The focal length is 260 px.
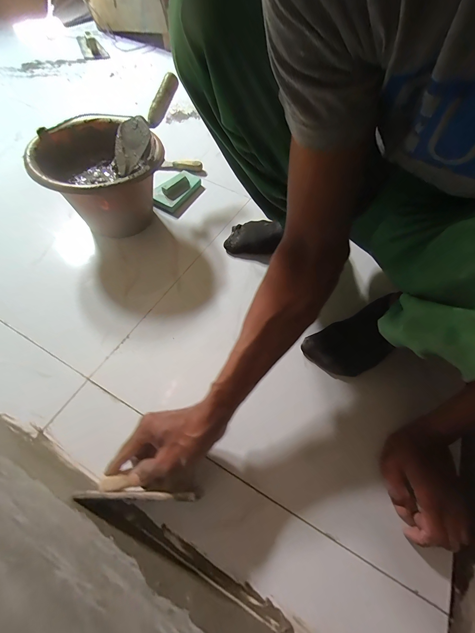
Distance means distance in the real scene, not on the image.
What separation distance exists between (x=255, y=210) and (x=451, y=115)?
0.571 meters

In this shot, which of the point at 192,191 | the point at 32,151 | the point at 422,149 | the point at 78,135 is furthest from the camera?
the point at 192,191

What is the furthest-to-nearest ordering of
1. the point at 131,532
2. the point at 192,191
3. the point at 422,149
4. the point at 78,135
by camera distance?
the point at 192,191, the point at 78,135, the point at 131,532, the point at 422,149

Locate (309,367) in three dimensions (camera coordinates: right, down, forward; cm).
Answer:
(13.3, 9.3, 47.5)

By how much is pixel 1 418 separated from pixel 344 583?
55.1 centimetres

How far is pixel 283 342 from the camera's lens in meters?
0.343

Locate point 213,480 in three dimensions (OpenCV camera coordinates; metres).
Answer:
(-0.035, 0.239, 0.376)

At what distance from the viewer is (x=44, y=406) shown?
41.6cm

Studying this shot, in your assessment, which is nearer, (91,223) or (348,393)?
(348,393)

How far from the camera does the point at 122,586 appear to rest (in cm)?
22.0

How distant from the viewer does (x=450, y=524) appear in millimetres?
341

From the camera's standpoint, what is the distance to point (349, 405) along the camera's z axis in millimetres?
441

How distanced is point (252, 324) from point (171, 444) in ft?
0.577

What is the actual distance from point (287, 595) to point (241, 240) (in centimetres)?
59.7

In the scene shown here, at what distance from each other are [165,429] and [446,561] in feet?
1.354

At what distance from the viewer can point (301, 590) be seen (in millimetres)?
330

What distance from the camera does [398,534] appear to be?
14.12 inches

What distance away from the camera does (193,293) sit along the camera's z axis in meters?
0.547

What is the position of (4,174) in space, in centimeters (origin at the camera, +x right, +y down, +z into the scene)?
(-61.2, -37.5, 68.0)

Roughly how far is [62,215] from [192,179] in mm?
477

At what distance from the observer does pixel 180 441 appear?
0.308 meters

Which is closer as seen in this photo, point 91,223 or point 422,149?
point 422,149

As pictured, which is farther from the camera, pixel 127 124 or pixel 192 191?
pixel 192 191
